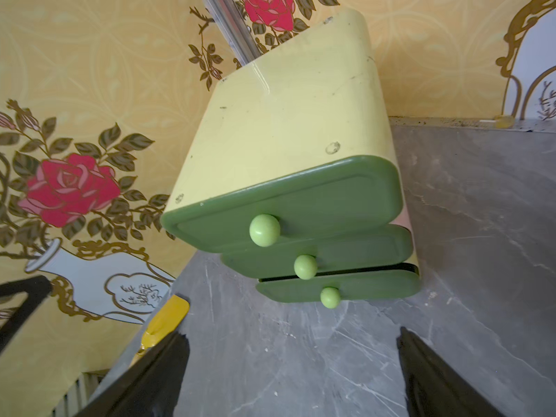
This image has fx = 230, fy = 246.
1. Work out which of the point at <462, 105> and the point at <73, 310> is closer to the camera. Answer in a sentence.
Out of the point at <462, 105> and the point at <73, 310>, closest to the camera is the point at <462, 105>.
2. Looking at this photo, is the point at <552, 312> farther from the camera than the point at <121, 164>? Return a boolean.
False
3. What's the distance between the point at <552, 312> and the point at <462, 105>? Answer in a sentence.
Going straight from the point at <552, 312> to the point at <462, 105> covers 0.298 m.
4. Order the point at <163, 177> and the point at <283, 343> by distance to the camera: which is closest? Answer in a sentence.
Comparing how far the point at <163, 177> and the point at <283, 343> are from the camera, the nearer is the point at <283, 343>.
